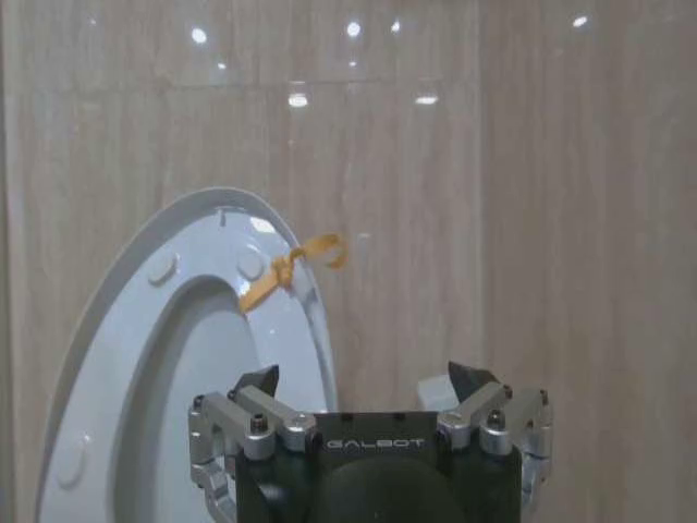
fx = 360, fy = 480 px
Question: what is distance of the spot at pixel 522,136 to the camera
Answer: About 0.53 meters from the camera.

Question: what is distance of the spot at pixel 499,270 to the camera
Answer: About 0.60 meters from the camera.

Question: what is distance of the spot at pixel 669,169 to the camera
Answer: About 0.28 meters from the camera.

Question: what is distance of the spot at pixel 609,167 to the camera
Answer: About 0.34 meters from the camera.

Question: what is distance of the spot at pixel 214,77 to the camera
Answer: About 0.73 meters from the camera.

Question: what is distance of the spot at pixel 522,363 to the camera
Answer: About 0.51 meters from the camera.

